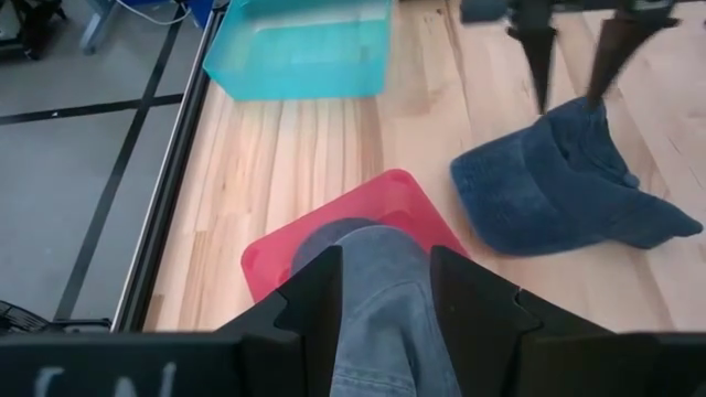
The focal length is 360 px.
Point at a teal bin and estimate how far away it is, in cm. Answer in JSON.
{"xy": [300, 49], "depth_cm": 58.0}
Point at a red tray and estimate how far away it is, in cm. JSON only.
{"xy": [388, 200], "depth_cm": 38.1}
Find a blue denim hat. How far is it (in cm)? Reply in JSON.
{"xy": [553, 199], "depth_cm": 34.6}
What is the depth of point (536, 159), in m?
0.348
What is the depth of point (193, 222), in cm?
45.6
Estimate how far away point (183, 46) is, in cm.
212.7
